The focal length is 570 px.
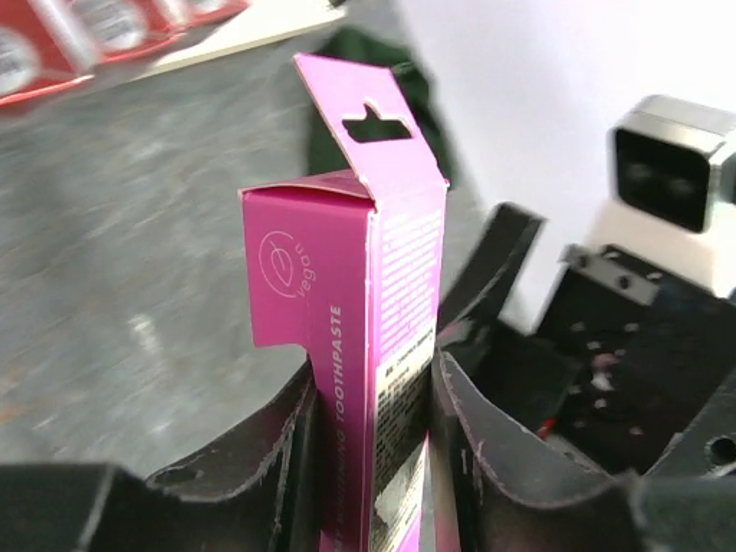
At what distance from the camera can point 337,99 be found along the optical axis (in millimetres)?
99

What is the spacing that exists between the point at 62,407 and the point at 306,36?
16.28 inches

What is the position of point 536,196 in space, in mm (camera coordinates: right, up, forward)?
(231, 109, 765)

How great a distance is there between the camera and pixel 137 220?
1.156ft

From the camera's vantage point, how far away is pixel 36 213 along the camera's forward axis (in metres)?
0.306

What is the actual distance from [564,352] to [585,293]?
27 millimetres

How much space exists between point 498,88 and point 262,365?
0.523 meters

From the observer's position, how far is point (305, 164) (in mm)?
499

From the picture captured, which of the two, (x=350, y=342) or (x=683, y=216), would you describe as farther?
(x=683, y=216)

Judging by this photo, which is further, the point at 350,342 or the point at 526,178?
the point at 526,178

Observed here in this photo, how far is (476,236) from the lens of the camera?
2.451 ft

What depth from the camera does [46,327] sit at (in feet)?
0.962

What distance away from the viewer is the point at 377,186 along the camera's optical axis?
97 millimetres

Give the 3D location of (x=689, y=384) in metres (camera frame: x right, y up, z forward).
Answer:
(0.120, -0.040, 0.203)

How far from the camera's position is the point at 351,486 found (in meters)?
0.112

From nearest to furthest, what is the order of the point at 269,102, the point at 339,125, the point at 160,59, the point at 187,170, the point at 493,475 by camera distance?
the point at 493,475 < the point at 339,125 < the point at 160,59 < the point at 187,170 < the point at 269,102

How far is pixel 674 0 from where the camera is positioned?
622 mm

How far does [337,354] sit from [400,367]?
15 millimetres

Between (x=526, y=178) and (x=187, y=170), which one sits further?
(x=526, y=178)

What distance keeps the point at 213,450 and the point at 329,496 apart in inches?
1.56

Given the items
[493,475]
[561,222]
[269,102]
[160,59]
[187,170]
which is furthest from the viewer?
[561,222]

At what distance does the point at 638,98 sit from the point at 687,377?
568mm

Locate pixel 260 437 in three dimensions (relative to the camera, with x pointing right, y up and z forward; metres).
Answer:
(-0.017, -0.025, 0.088)
